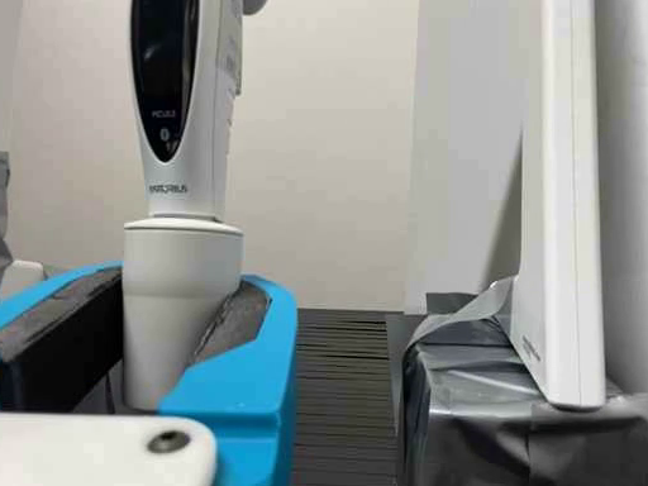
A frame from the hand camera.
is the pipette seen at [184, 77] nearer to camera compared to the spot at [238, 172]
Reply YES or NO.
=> YES
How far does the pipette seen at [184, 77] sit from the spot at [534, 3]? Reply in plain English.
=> The vector from the spot at [534, 3] to the pipette seen at [184, 77] has a length of 0.175 meters.
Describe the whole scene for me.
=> A white handheld device with a dark display stands upright on the left, held between blue gripper jaws with dark padding. On the right, a white upright panel rests on something wrapped in shiny grey tape or plastic. Behind them are a dark ridged surface and a plain pale wall.
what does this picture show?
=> A close-up of blue padded gripper jaws around a white handheld lab device, with a white panel on a silvery-grey wrapped block to the right.
